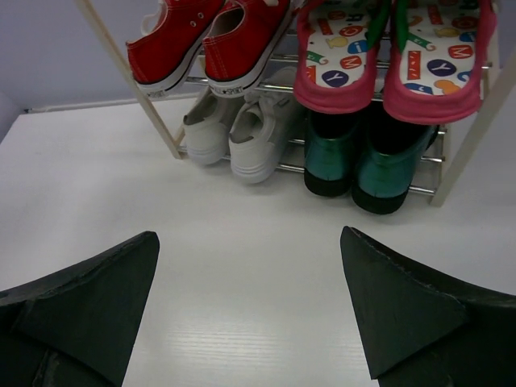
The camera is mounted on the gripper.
Question: From where this photo was taken, how far away is the red shoe seen at <247, 28> in centimetres? Tell me briefly.
Answer: The z-distance from the camera to the red shoe seen at <247, 28> is 35.2 cm.

Question: Verify: TCP axis passes within 1 cm of the red shoe seen at <247, 28>.
Answer: No

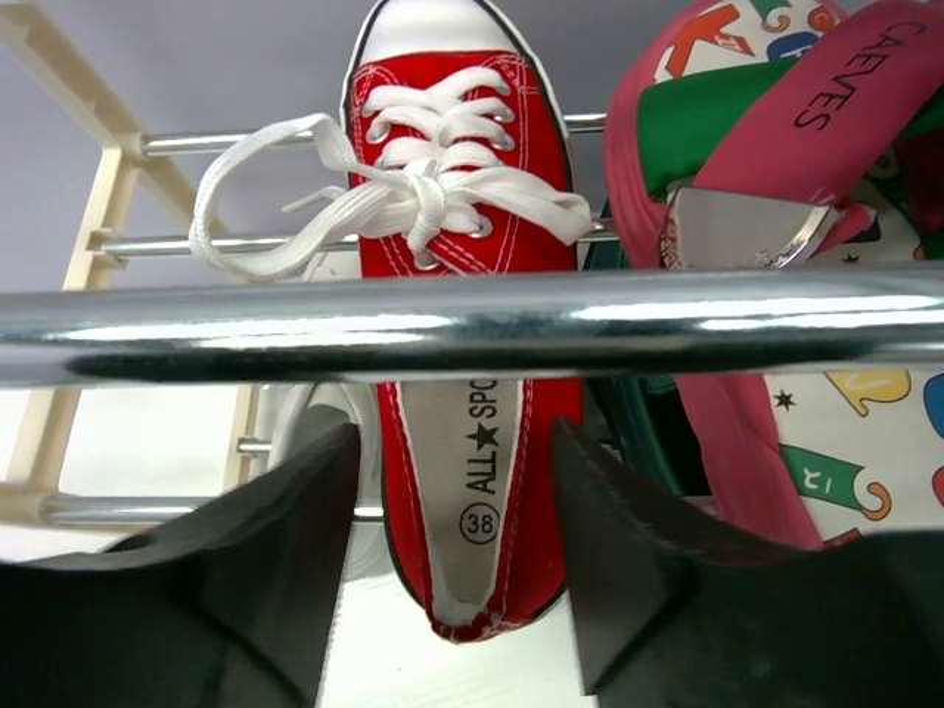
Question: From where this photo was taken, how far away is the silver rod seen at <174, 143> in centimetres? Tell me briefly.
Answer: The z-distance from the camera to the silver rod seen at <174, 143> is 26.9 cm.

Question: Verify: TCP axis passes within 1 cm of the shoe seen at <453, 155>.
Answer: No

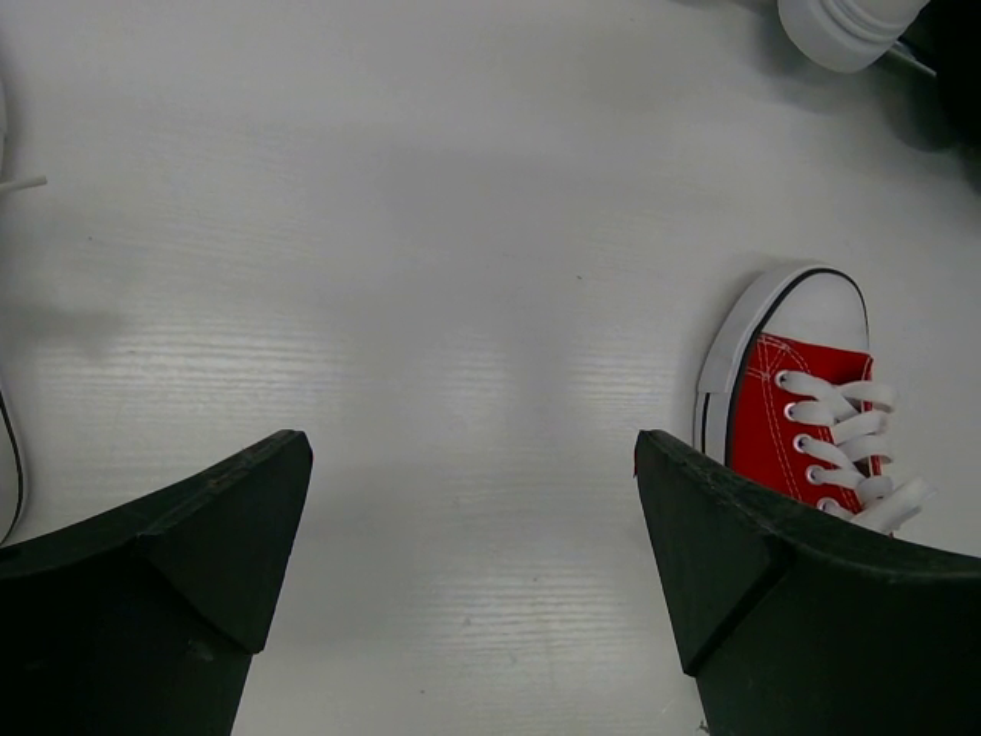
Question: From where this photo was taken, how far away is the red shoe seen at <791, 413> in centimetres? Tell me briefly.
Answer: The z-distance from the camera to the red shoe seen at <791, 413> is 29.2 cm.

